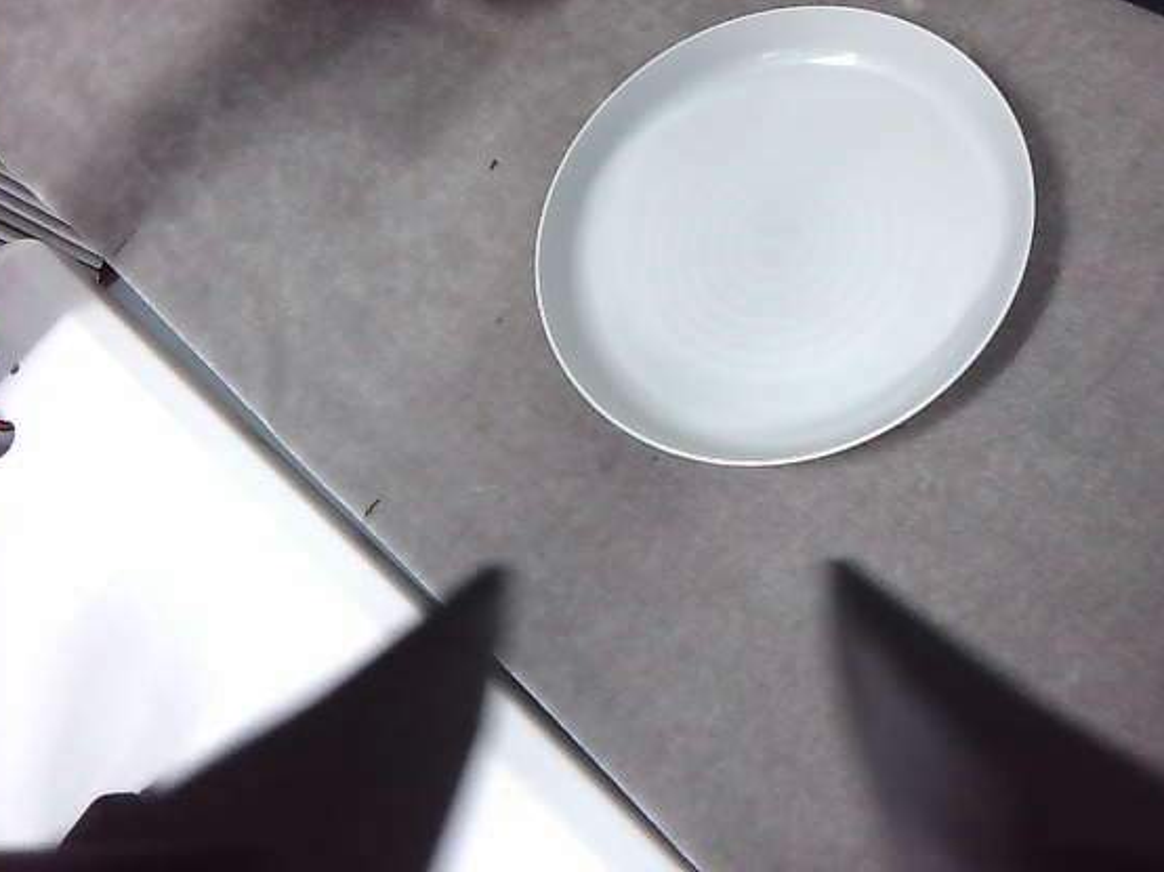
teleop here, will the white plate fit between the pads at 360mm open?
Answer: Yes
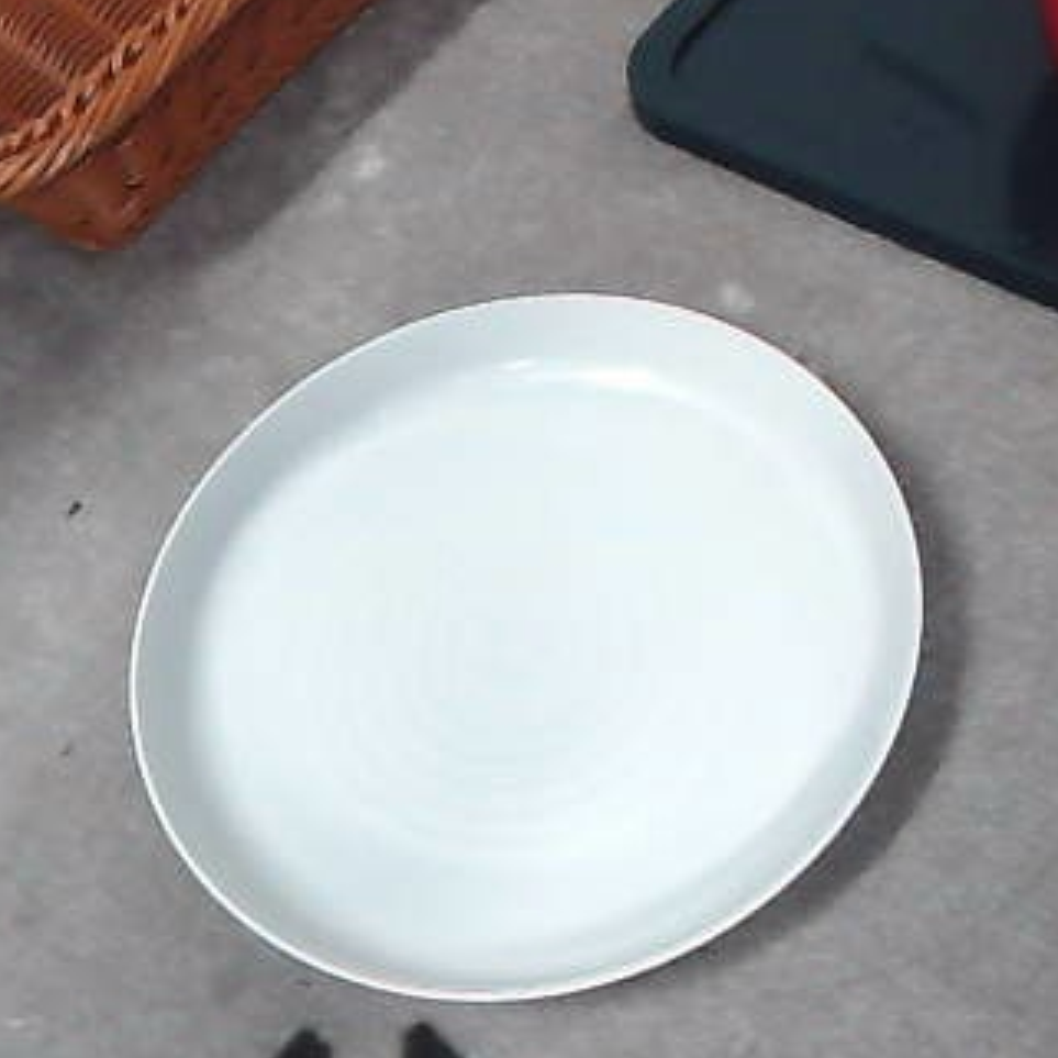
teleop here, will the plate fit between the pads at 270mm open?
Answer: Yes
